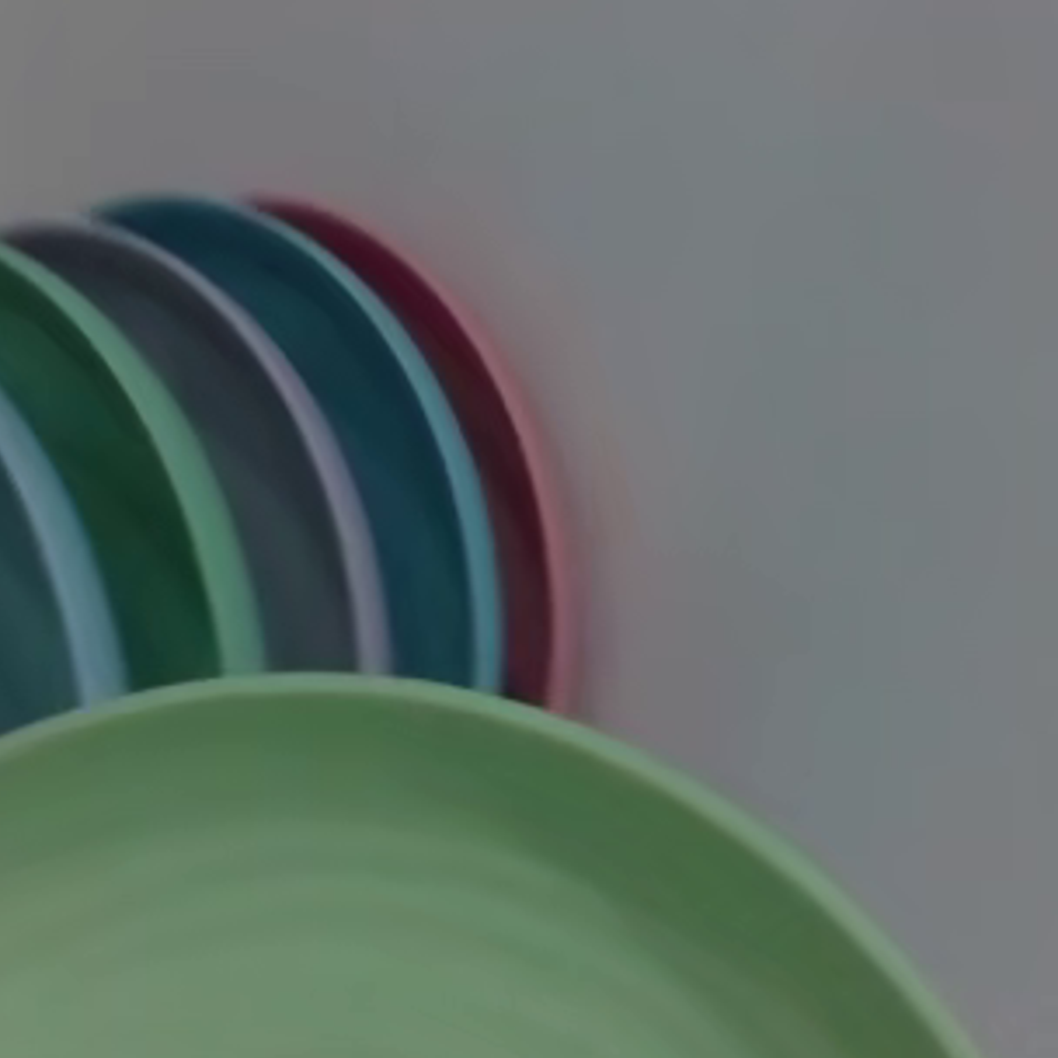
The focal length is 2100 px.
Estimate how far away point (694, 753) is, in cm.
50.4
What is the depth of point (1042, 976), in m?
0.459
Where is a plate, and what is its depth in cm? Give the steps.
Location: (377, 395)
Edges: (207, 202), (500, 651)
Size in pixels = √((500 − 207)² + (651 − 202)²) = 536 px
Real size ≈ 13.3 cm
Depth = focal length × real size / size in pixels = 2100 × 13.3 / 536 = 52.1 cm
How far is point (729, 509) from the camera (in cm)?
48.7
